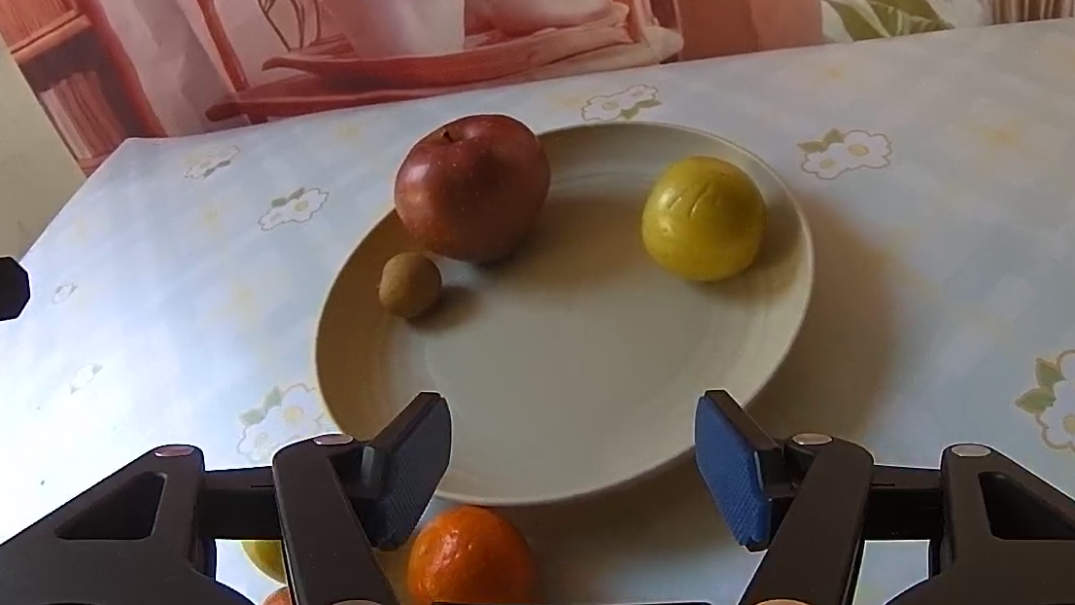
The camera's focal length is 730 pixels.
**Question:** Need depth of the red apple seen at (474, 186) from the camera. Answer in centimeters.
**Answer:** About 29.1 centimeters.

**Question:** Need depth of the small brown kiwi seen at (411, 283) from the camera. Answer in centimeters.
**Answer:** About 30.3 centimeters.

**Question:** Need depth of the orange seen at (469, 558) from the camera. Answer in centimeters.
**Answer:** About 18.8 centimeters.

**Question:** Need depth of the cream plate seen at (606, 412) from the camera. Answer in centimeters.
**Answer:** About 25.1 centimeters.

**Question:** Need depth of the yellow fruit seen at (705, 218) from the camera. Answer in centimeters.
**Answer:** About 26.0 centimeters.

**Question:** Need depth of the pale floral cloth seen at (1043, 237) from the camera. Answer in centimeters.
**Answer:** About 25.7 centimeters.

